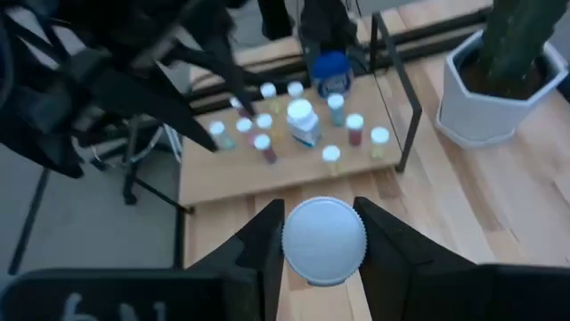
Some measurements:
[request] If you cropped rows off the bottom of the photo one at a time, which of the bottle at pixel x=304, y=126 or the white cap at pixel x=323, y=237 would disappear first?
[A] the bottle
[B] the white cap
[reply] [B] the white cap
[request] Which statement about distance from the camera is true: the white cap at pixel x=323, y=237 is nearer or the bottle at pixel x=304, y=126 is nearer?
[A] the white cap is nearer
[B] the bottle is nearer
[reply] [A] the white cap is nearer
